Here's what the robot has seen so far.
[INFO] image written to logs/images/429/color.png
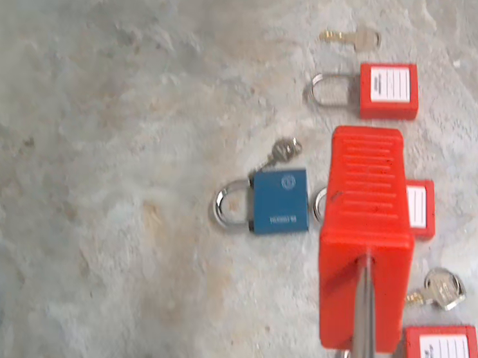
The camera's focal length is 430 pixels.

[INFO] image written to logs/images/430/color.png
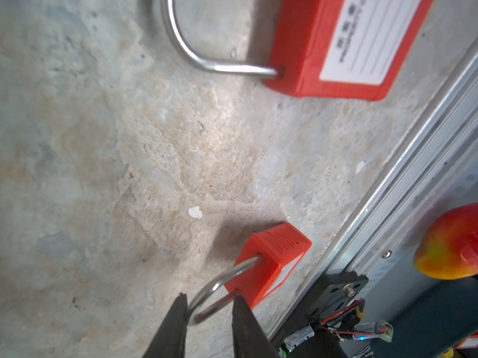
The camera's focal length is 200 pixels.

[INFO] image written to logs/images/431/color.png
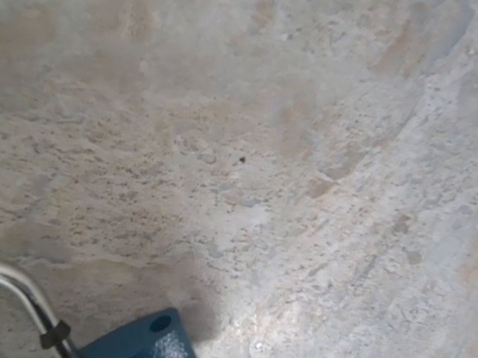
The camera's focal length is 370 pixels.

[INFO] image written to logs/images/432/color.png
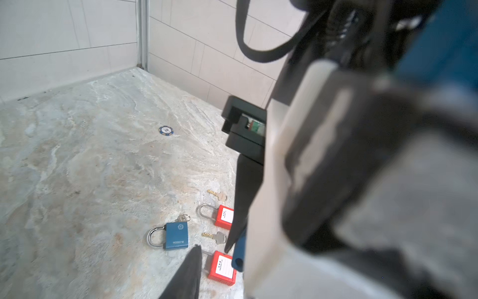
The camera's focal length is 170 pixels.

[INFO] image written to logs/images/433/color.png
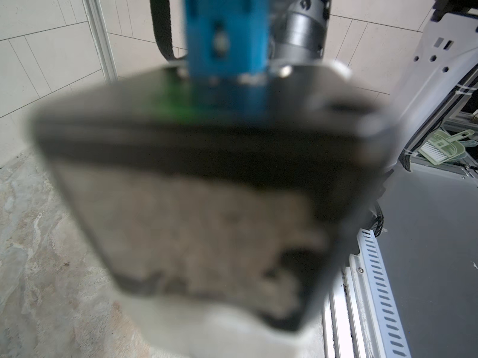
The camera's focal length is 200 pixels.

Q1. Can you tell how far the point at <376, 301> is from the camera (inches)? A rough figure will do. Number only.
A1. 14

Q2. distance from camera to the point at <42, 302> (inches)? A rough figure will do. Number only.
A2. 11

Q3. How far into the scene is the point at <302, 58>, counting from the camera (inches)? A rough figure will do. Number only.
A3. 4

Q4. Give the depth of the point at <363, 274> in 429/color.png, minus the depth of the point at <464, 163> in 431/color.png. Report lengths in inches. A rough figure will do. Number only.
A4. -2

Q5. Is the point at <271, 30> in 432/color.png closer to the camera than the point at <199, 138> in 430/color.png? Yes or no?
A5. No

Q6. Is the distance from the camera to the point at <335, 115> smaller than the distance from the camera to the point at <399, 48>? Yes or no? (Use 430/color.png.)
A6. No

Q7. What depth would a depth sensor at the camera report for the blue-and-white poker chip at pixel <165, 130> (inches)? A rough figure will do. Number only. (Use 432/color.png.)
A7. 20

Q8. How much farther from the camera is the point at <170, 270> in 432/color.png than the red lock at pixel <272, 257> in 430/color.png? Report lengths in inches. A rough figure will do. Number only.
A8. 7

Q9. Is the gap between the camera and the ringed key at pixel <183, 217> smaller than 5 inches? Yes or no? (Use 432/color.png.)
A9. No

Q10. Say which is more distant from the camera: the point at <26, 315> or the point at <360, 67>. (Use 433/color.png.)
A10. point at <360, 67>

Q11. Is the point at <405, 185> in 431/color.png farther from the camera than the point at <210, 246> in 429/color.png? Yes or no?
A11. No

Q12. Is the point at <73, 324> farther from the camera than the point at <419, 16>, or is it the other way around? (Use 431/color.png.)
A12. point at <419, 16>

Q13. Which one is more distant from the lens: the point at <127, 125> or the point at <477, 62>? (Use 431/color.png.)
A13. point at <477, 62>

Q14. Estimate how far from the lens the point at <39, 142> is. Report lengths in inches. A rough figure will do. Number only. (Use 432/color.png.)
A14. 14

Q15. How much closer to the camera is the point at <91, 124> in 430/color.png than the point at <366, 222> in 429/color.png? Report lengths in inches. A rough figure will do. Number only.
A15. 1

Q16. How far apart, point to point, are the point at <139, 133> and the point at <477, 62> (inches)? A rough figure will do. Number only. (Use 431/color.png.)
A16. 4

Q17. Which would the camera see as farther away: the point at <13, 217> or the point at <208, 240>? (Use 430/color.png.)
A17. point at <208, 240>

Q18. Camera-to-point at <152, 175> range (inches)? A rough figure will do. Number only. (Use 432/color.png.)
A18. 15

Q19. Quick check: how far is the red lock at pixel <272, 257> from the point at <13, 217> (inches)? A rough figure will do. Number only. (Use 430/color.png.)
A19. 4

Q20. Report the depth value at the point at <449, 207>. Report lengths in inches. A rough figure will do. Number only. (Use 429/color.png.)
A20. 12

